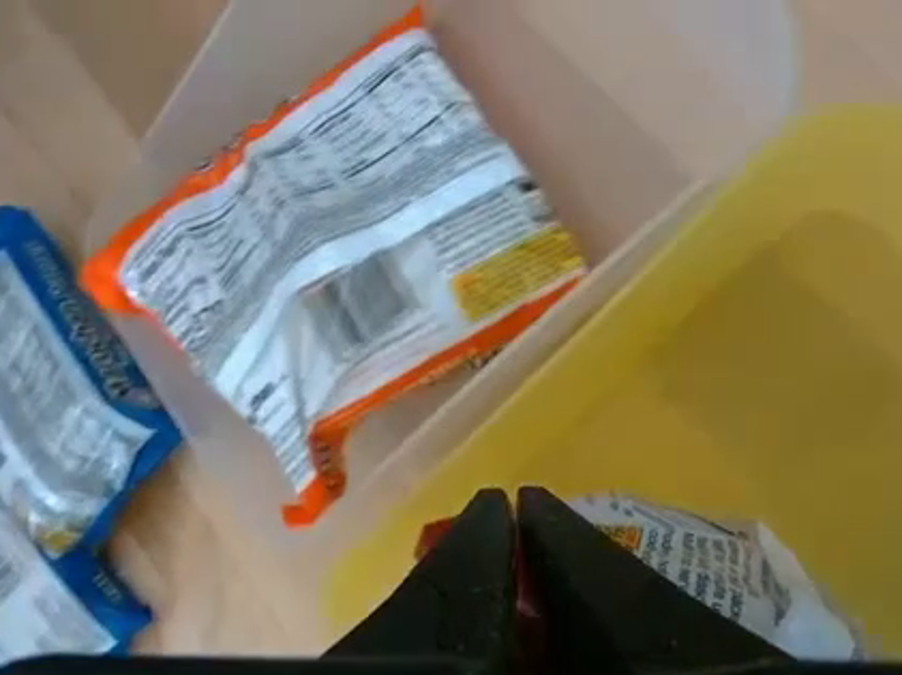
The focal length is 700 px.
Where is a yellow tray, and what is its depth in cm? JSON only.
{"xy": [845, 376], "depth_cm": 19.1}
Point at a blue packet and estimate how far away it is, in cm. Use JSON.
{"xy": [58, 421], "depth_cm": 29.3}
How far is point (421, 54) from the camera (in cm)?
20.5
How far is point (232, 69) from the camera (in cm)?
27.7
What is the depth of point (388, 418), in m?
0.26
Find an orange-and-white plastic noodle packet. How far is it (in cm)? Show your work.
Position in the image: (358, 253)
Opposite edges: (207, 382), (494, 135)
Apparent size = sqrt((494 - 207)^2 + (382 - 135)^2) = 379 px
True size: about 11.2 cm
Distance from the camera = focal length * true size / apparent size = 700 * 11.2 / 379 = 20.7 cm
